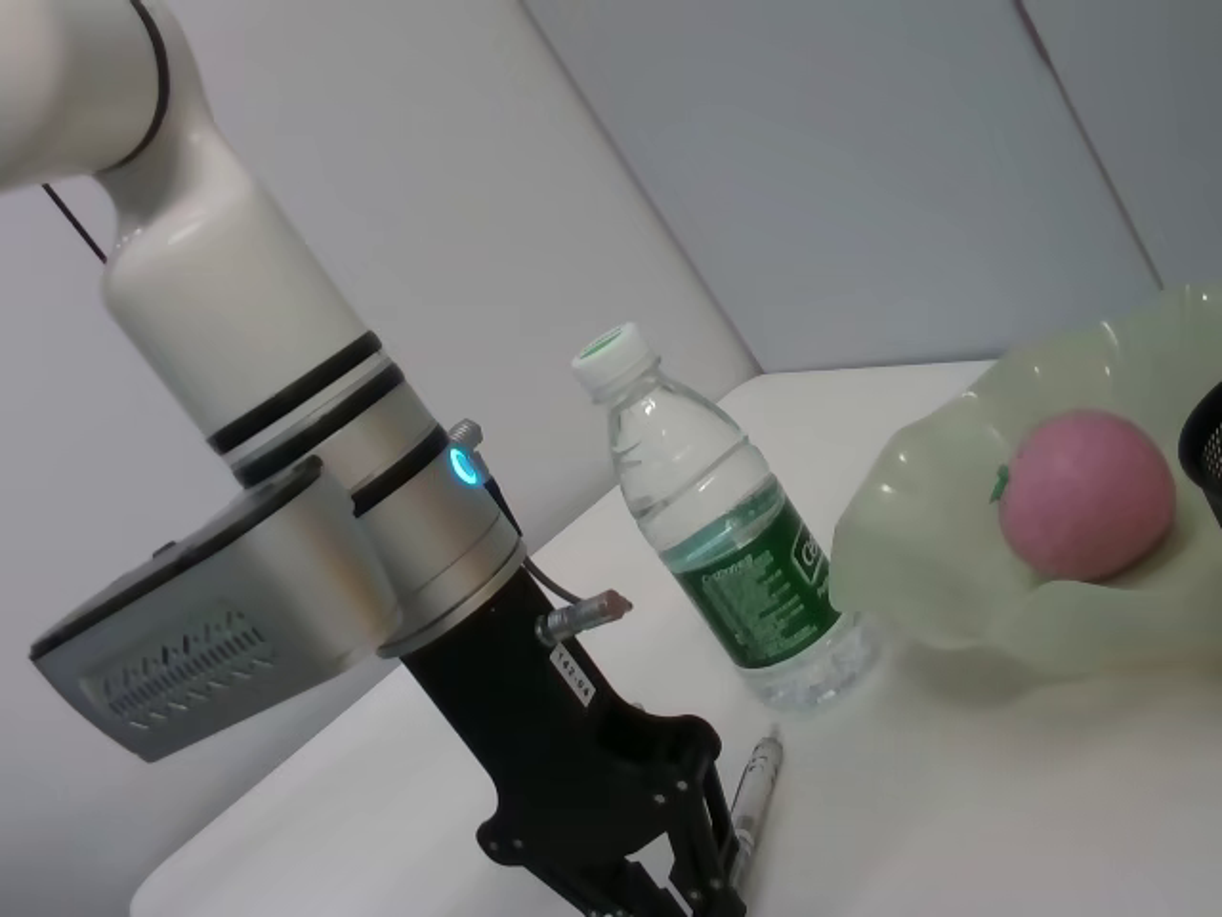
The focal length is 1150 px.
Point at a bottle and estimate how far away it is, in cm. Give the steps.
Location: (716, 537)
Edge pixels: (599, 339), (837, 697)
Apparent size = √((837 - 599)² + (697 - 339)²) = 430 px
Real size ≈ 18.0 cm
Distance = focal length · real size / apparent size = 1150 · 18.0 / 430 = 48.1 cm
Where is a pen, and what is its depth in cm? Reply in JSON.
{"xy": [755, 795], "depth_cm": 44.6}
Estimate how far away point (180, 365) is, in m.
0.31
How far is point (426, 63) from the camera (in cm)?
84.4
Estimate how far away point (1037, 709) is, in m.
0.41
